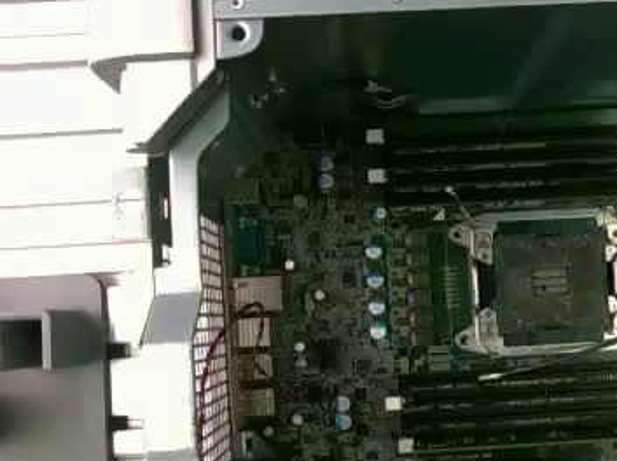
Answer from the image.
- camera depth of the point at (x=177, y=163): 238 mm.
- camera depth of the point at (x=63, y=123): 408 mm.
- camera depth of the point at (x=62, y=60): 413 mm.
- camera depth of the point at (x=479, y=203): 359 mm.
